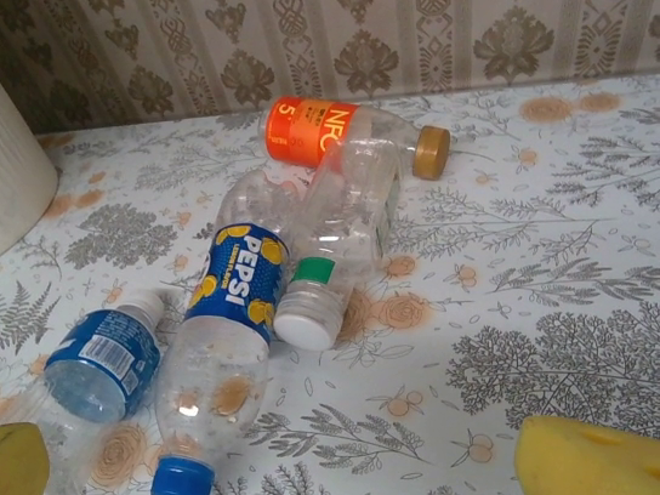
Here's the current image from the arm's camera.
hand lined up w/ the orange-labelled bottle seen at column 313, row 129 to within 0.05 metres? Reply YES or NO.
YES.

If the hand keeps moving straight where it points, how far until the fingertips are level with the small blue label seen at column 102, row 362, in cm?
15.9 centimetres.

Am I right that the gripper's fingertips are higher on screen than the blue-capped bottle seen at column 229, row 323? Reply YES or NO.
NO.

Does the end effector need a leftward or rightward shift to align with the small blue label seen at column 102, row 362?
Left.

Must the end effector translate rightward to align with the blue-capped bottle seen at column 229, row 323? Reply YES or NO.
NO.

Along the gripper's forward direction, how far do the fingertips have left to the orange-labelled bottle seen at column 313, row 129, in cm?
33.2 centimetres.

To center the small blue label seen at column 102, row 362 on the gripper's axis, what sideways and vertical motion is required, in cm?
10.2 centimetres to the left, 10.0 centimetres down.

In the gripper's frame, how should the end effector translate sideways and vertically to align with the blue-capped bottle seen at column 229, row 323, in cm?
2.6 centimetres to the left, 7.7 centimetres down.

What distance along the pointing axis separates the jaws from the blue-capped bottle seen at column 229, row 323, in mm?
164 millimetres.

